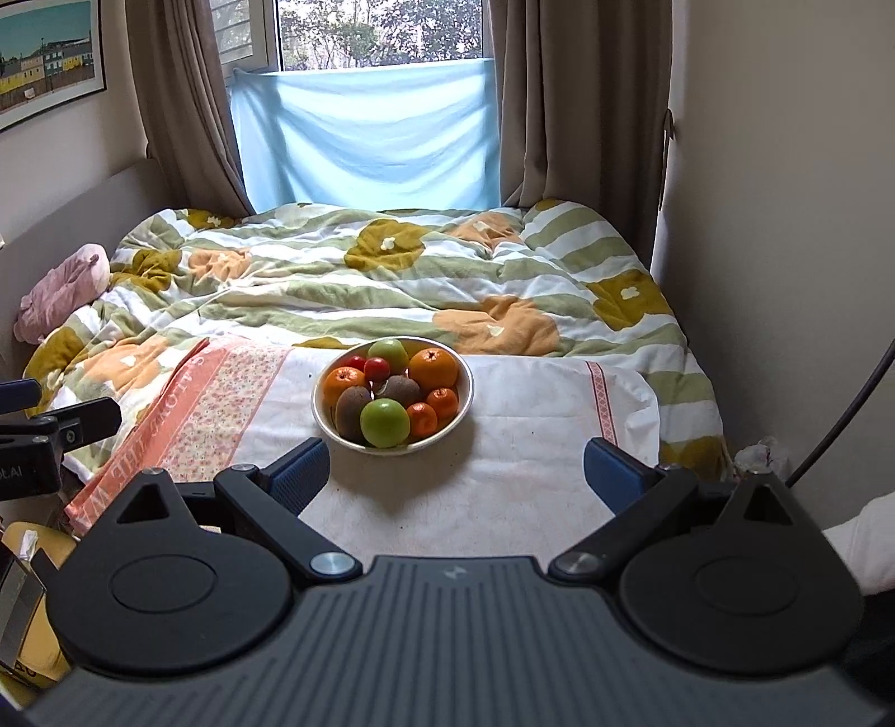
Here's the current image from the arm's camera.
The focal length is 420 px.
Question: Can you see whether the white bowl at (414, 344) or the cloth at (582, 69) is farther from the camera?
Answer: The cloth

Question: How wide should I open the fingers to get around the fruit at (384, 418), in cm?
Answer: 5.4 centimetres

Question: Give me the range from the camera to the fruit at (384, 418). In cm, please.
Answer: 43.4 centimetres

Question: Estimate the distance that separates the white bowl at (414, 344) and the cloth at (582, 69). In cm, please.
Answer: 113.6 centimetres

